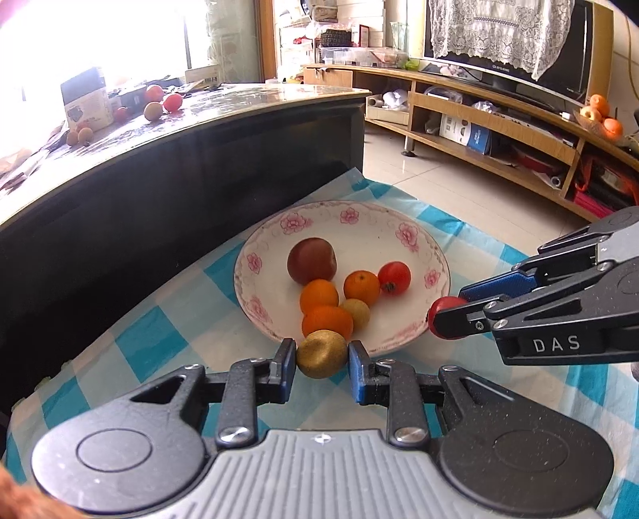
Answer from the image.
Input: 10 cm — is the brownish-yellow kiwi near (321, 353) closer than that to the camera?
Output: no
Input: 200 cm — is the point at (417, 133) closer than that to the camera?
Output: yes
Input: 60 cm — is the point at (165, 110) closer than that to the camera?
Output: yes
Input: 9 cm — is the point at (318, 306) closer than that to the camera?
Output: no
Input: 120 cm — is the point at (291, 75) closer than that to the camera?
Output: no
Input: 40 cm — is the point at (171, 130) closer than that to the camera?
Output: yes
